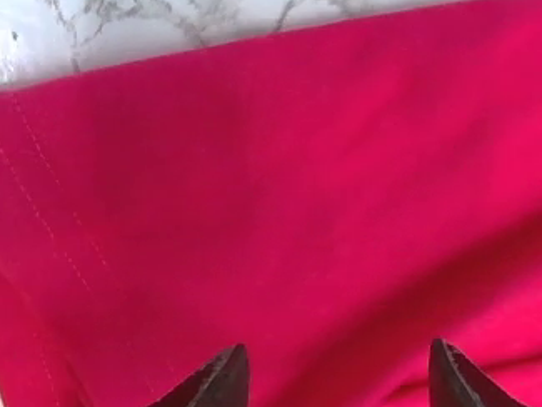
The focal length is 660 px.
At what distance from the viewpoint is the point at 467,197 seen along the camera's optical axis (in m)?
0.19

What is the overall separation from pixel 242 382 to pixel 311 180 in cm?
6.4

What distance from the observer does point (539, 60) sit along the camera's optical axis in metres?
0.18

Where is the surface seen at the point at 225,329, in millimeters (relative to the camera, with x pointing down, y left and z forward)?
(36, 13, 186)

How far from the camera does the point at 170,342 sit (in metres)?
0.18

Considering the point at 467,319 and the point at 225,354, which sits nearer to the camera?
the point at 225,354

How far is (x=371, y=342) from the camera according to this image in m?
0.19

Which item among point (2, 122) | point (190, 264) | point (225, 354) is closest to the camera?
point (225, 354)

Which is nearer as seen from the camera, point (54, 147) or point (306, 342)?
point (54, 147)

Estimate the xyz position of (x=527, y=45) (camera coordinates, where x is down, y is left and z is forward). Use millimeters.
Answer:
(-44, -71, 179)

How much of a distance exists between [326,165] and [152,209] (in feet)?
0.15

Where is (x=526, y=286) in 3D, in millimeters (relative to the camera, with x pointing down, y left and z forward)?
(25, -79, 194)

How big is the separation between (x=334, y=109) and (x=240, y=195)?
34 mm

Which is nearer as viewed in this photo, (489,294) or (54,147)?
(54,147)

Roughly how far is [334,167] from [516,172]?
0.06 m

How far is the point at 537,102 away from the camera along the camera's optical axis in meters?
0.18

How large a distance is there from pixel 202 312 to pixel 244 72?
0.07 metres

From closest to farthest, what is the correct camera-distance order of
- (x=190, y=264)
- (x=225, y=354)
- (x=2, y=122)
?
(x=225, y=354) < (x=2, y=122) < (x=190, y=264)

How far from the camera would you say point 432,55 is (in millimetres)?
176

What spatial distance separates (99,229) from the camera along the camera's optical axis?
171 millimetres

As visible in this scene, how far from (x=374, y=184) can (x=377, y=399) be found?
0.06 metres

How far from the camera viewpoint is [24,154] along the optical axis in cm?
16.2

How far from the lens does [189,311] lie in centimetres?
18.3
